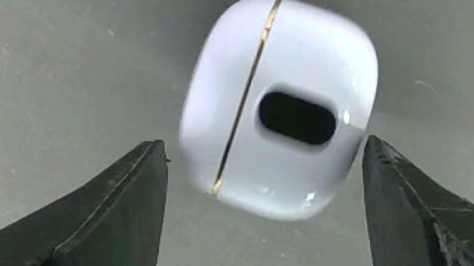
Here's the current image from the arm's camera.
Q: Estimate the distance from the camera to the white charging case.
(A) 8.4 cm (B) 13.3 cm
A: B
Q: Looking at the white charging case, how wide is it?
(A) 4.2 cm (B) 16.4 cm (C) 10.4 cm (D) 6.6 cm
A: A
